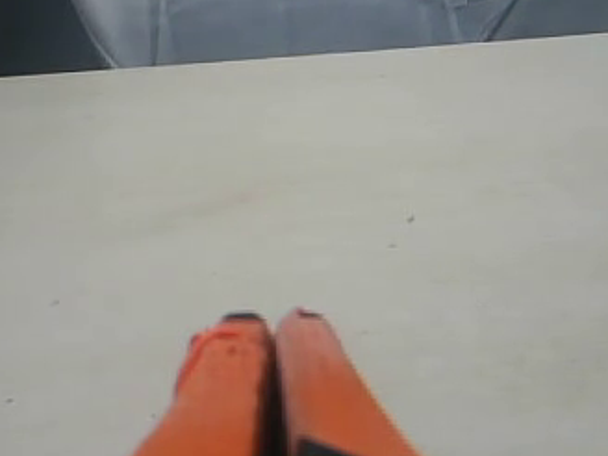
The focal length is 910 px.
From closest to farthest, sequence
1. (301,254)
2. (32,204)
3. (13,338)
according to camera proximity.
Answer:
(13,338) < (301,254) < (32,204)

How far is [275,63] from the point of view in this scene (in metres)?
0.680

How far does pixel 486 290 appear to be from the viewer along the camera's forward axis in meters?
0.443

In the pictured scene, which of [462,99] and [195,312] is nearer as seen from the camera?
[195,312]

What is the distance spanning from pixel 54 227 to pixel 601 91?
1.183 ft

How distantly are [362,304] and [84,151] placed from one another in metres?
0.240

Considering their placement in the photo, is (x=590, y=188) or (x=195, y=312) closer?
(x=195, y=312)

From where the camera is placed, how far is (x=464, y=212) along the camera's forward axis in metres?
0.499

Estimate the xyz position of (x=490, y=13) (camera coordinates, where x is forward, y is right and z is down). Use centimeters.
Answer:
(79.0, 16.2, -18.7)

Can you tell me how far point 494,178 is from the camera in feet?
1.723

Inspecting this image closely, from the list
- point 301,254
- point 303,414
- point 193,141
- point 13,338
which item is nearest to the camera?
point 303,414

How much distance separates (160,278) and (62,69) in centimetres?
66.8

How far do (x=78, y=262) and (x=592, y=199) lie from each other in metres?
0.276

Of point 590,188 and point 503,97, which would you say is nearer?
point 590,188

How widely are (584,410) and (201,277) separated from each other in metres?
0.190

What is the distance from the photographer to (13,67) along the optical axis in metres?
1.098

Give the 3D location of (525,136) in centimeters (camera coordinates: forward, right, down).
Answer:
(56.3, 13.5, -5.7)

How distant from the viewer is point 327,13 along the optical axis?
78.5cm

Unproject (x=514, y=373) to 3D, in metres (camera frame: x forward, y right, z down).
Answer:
(0.397, 0.088, 0.060)

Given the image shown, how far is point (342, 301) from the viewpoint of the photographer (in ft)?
1.452

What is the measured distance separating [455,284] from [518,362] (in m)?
0.058

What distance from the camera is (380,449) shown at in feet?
0.282

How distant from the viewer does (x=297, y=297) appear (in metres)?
0.446
